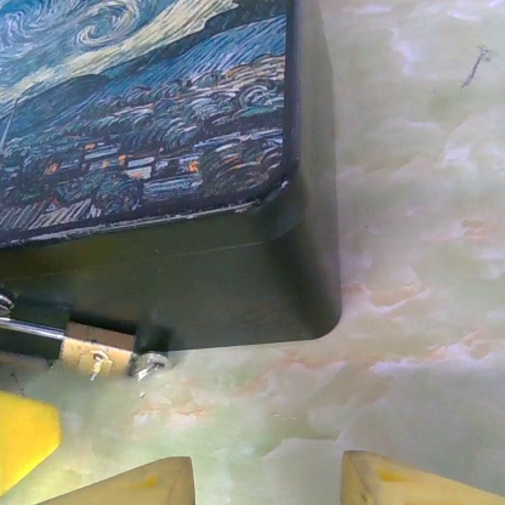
Locate the painted tin box and estimate the distance from the camera (cm). Don't guess: give none if it isn't shown. -> [97, 115], 15.2 centimetres
How far left or right of the fingertips is the padlock @ [97, 347]? Don't guess: give none if it isn't shown. -> Close to 6.2 centimetres to the left.
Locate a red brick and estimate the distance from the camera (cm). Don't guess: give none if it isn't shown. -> none
